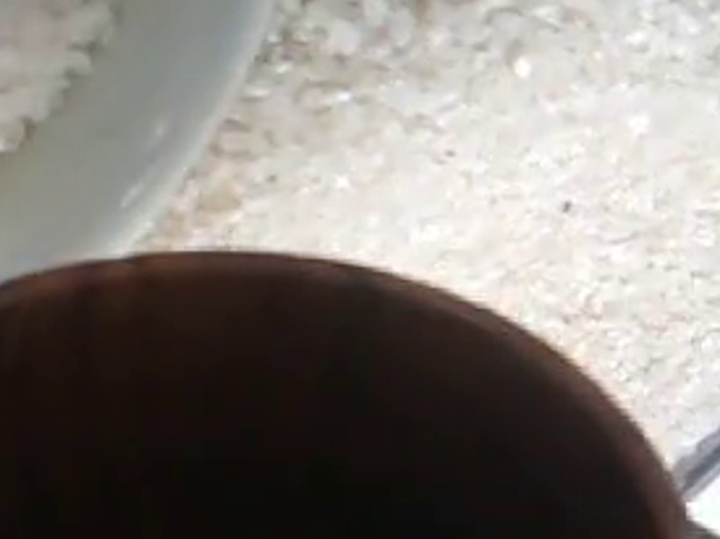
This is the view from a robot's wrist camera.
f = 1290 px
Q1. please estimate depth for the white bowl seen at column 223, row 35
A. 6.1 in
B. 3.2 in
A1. A

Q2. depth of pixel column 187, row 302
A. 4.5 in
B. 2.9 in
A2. A

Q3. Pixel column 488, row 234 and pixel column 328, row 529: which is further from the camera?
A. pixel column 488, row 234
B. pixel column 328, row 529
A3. A

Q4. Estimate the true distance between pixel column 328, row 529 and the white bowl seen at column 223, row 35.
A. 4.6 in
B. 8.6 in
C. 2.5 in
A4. C

